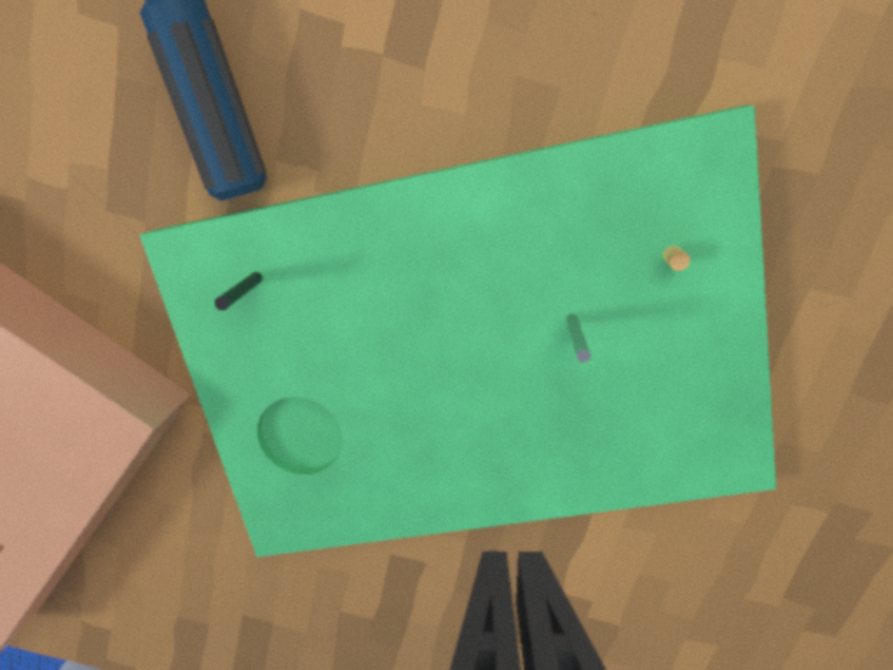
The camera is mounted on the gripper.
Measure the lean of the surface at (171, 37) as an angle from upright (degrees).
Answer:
82 deg
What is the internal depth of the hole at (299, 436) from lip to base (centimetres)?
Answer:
0.5 cm
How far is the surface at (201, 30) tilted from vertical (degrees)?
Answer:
38 deg
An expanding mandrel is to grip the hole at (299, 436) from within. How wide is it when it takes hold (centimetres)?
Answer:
3.4 cm
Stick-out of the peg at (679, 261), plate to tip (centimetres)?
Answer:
1.0 cm
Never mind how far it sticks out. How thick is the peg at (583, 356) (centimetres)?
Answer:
0.4 cm
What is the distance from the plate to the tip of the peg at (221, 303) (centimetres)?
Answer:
3.2 cm
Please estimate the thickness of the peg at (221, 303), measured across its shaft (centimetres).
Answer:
0.5 cm
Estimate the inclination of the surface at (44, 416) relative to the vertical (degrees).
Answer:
90 deg
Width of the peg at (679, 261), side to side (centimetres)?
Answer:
0.6 cm
